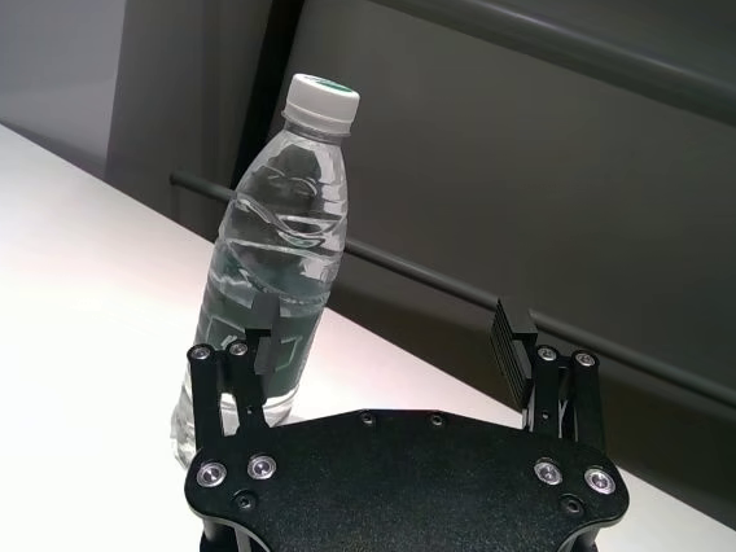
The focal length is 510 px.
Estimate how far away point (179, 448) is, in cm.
28.5
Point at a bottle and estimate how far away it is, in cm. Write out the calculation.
Location: (276, 281)
Edge pixels: (220, 225), (338, 265)
Apparent size = √((338 − 220)² + (265 − 225)²) = 125 px
Physical size ≈ 5.6 cm
Distance = focal length × physical size ÷ apparent size = 510 × 5.6 ÷ 125 = 22.8 cm
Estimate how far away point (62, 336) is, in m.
0.349
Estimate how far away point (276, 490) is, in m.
0.099
